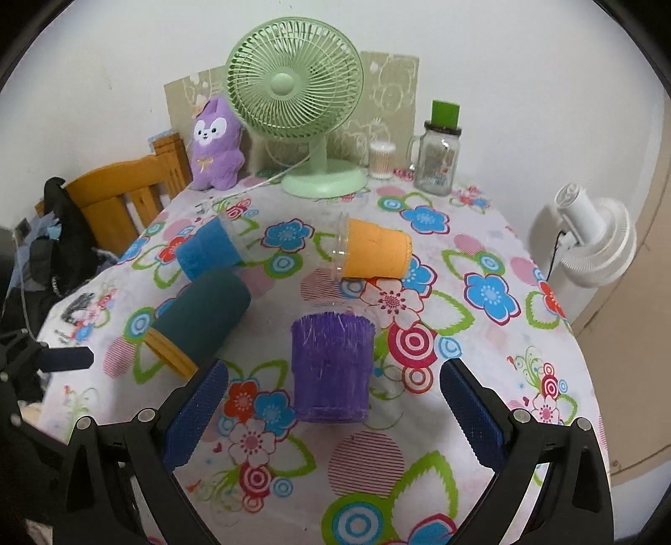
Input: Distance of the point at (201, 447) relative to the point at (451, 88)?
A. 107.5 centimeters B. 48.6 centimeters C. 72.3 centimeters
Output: C
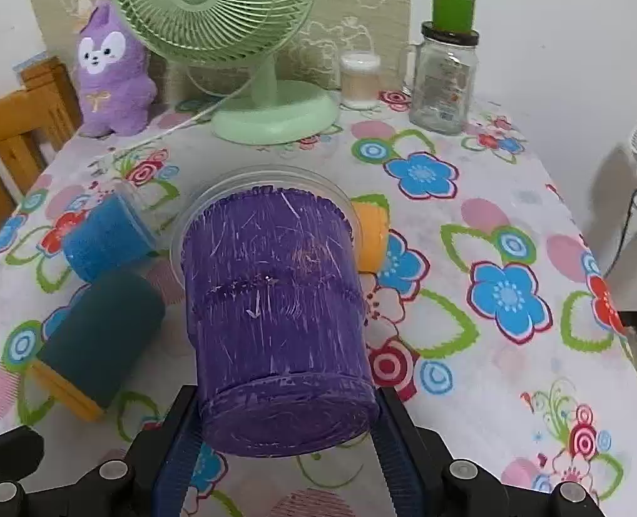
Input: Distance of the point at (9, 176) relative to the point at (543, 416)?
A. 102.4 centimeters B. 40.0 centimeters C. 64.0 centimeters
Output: A
